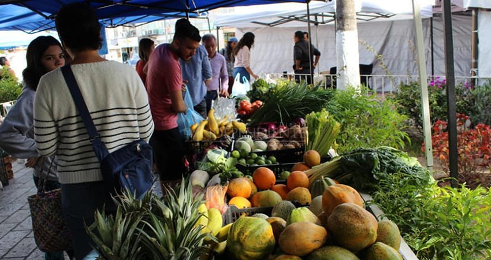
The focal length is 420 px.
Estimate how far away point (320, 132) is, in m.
3.461
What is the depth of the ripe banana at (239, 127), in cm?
441.4
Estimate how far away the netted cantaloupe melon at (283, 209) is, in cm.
209.2
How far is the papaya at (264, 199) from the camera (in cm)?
247.3
